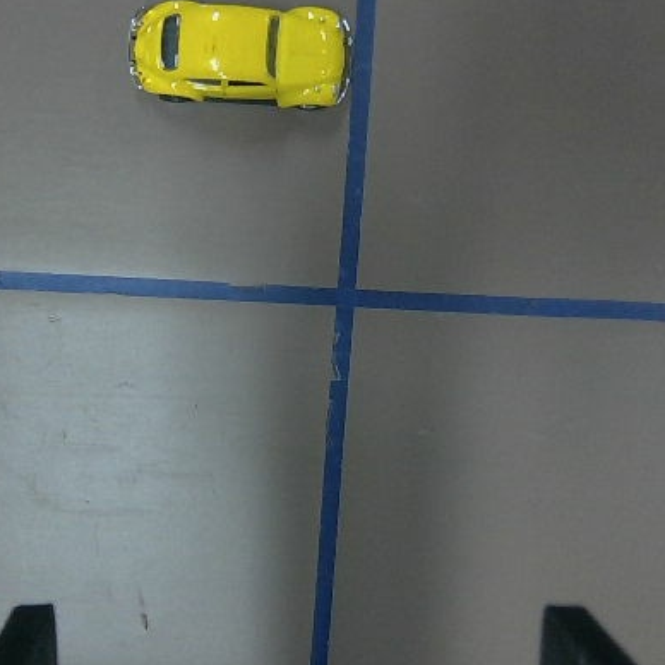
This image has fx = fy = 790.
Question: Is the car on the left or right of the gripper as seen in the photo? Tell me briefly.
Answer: Left, I think.

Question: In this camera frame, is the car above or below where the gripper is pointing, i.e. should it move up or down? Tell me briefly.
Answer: Go up to aim at the car.

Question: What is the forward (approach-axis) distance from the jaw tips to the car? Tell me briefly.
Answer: 249 millimeters from the fingertips.

